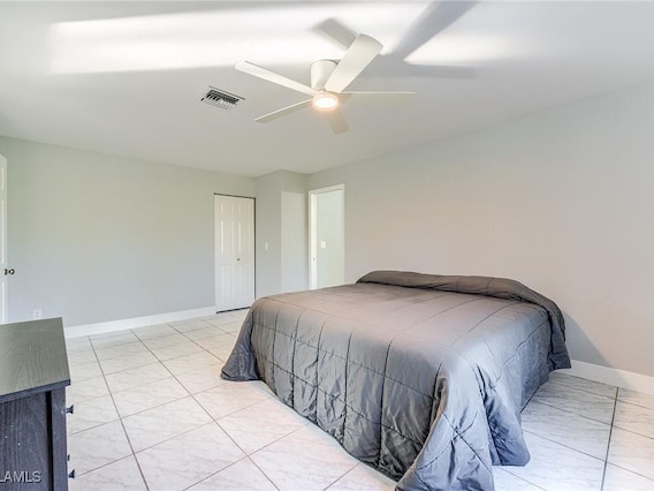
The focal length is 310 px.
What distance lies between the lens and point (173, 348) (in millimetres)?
3341

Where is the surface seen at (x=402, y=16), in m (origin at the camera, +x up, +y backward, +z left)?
(1.18, -1.60, -0.39)

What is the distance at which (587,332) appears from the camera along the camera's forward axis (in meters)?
2.53

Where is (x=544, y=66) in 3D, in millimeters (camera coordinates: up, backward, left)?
(1204, -2067, -1460)

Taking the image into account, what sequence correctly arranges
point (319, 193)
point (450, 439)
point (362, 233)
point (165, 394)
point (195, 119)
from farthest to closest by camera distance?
1. point (319, 193)
2. point (362, 233)
3. point (195, 119)
4. point (165, 394)
5. point (450, 439)

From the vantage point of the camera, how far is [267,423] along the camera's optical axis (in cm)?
197

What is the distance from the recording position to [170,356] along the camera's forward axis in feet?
10.2

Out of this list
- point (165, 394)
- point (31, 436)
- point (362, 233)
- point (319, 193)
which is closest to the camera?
point (31, 436)

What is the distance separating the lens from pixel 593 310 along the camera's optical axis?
98.4 inches

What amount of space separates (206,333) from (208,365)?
3.66ft

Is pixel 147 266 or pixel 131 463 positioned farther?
pixel 147 266

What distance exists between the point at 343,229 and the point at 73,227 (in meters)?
3.44

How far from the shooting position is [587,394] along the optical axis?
2269 millimetres

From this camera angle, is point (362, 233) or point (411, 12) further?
point (362, 233)

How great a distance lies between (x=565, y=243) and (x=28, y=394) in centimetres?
338

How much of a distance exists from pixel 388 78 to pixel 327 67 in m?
0.52

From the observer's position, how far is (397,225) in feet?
12.8

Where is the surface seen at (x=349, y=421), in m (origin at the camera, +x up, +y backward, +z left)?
(-0.97, -1.71, -0.12)

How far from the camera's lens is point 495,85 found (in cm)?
231

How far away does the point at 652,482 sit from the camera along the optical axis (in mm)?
1445

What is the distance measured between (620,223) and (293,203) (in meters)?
3.96

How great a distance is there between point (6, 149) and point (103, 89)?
6.88 feet
